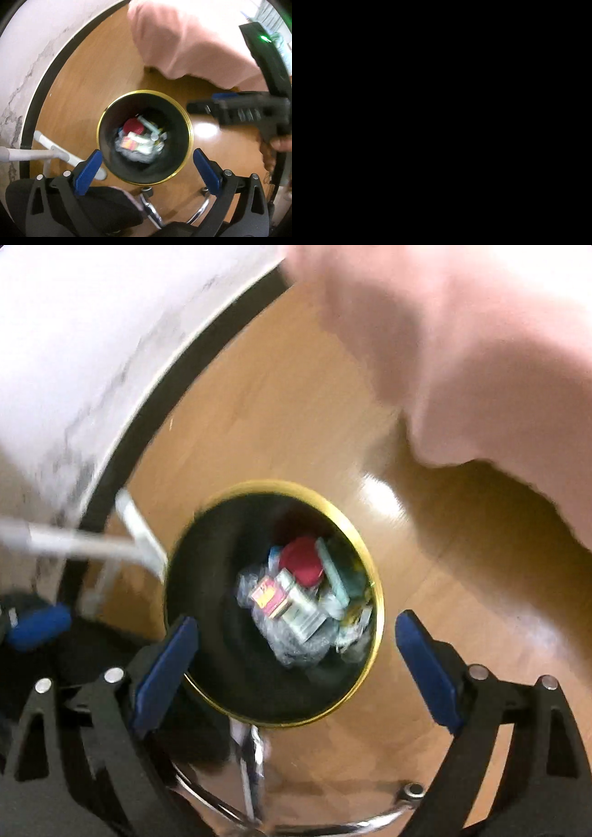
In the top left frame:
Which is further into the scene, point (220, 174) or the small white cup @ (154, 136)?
small white cup @ (154, 136)
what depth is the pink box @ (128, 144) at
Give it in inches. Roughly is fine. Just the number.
16
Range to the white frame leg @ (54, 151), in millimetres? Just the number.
387
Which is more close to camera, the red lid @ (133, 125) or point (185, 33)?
point (185, 33)
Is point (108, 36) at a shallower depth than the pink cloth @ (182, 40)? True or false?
False
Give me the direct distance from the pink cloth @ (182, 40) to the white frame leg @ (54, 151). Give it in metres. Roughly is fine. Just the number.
0.67
